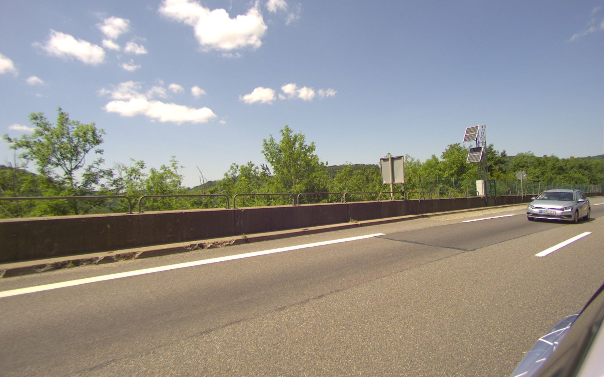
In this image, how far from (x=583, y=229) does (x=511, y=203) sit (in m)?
14.9

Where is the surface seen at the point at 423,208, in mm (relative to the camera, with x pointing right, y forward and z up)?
(6476, 16141, -1171)

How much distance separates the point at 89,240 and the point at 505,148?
2320 inches

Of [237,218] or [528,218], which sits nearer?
[237,218]

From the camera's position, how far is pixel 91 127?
17.2m

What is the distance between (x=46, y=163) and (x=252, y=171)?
14.3 metres

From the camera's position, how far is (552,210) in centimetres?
1360

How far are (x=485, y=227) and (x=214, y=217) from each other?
31.7 feet

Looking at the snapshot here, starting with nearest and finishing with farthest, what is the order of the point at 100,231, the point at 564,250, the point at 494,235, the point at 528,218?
the point at 100,231, the point at 564,250, the point at 494,235, the point at 528,218

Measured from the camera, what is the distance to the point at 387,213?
13857 mm

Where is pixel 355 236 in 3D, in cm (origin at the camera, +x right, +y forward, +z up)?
(170, 932, -147)

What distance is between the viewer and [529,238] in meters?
9.01

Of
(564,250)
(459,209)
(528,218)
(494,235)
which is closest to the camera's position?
(564,250)

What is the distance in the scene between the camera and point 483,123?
24.8 metres

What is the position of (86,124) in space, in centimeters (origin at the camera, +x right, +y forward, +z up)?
(-1238, 1834, 341)

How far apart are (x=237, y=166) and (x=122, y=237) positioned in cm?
2080

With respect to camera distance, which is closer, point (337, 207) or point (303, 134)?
point (337, 207)

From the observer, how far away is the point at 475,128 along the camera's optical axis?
82.8 ft

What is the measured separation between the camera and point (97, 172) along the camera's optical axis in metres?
18.3

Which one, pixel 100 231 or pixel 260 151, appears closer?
pixel 100 231

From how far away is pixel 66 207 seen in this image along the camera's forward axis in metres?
15.9

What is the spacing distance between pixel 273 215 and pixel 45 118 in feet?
52.5

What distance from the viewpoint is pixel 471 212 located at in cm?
1760
